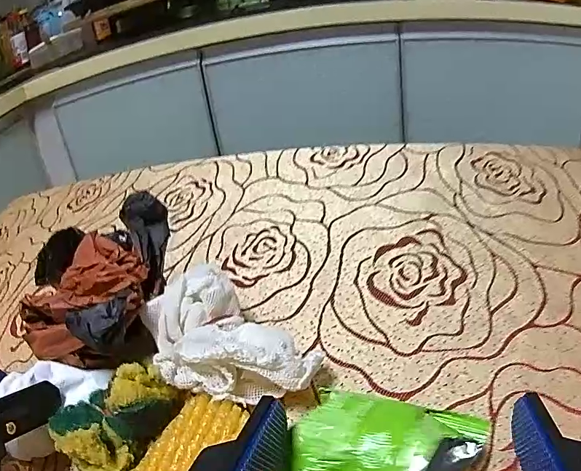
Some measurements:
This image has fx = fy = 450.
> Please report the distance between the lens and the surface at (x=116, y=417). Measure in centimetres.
16.7 centimetres.
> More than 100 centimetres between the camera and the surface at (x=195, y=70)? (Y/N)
N.
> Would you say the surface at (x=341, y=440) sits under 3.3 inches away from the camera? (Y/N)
N.
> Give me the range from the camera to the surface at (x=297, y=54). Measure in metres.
0.769 metres.
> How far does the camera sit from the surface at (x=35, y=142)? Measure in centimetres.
91.1 centimetres.
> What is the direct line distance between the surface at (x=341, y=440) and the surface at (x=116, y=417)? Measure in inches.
4.1 inches.
